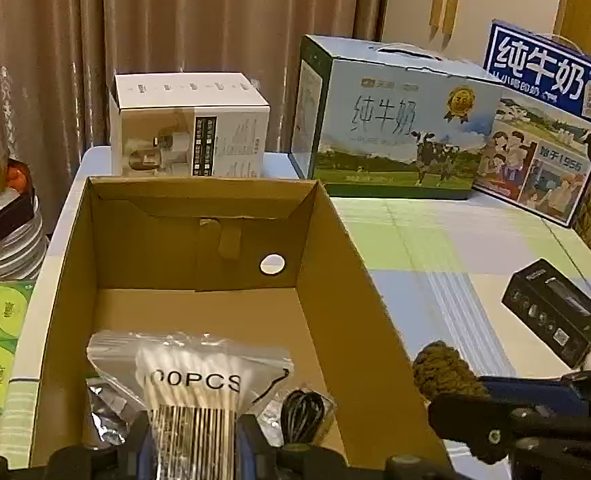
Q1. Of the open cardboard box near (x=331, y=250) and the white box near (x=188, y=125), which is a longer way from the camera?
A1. the white box

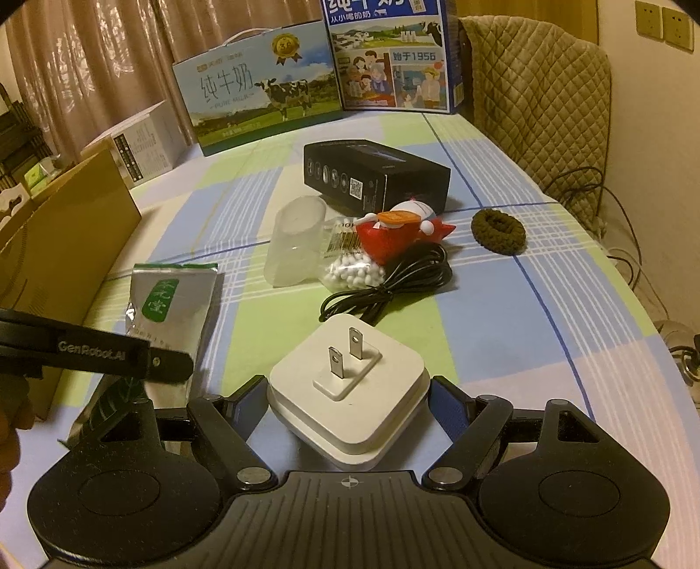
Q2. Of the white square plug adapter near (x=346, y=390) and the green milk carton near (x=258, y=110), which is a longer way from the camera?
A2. the green milk carton

